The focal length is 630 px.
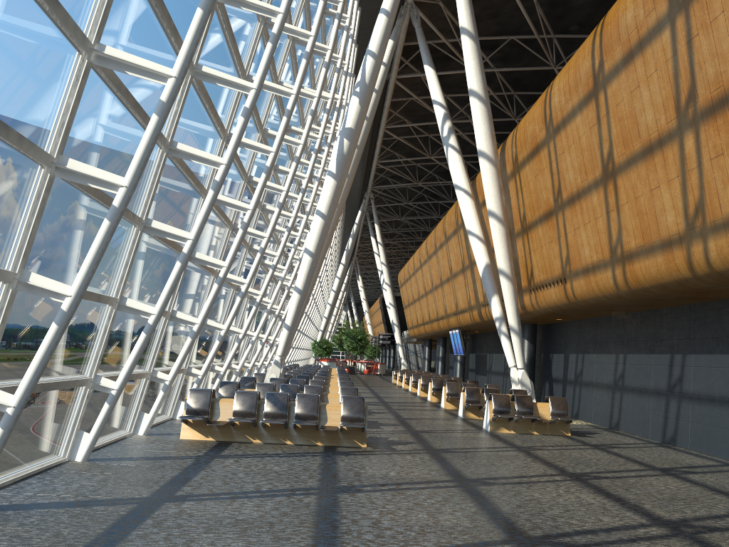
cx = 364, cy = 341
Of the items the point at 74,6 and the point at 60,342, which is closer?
the point at 74,6

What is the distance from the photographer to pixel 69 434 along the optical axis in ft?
27.5

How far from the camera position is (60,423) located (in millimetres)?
8008

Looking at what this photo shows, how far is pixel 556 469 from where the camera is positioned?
31.9ft

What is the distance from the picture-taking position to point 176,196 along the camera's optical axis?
976 centimetres

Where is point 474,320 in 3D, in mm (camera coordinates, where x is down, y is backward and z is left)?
(-883, -25764, -4515)

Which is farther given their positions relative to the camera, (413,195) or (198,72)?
(413,195)

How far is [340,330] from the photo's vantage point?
52766mm

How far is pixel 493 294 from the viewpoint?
2044 cm

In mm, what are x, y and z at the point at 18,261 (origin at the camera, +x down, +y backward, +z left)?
(-738, -5795, 3198)

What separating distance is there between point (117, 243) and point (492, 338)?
2360cm

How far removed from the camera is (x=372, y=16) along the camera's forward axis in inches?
909

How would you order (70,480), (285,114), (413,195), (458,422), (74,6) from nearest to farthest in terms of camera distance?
1. (74,6)
2. (70,480)
3. (285,114)
4. (458,422)
5. (413,195)

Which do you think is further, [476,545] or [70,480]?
[70,480]

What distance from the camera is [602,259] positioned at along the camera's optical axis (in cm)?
1308

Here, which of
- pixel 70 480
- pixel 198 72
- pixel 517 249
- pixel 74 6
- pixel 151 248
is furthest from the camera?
pixel 517 249

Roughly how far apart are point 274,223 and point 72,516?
9.24 metres

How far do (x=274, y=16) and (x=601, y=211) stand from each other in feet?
24.6

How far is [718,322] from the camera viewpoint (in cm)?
1220

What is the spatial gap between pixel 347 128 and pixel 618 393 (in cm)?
1020

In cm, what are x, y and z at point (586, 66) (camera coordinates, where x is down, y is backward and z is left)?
(-532, -1214, -430)

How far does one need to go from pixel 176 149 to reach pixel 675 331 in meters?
11.0

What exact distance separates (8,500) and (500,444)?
28.4ft
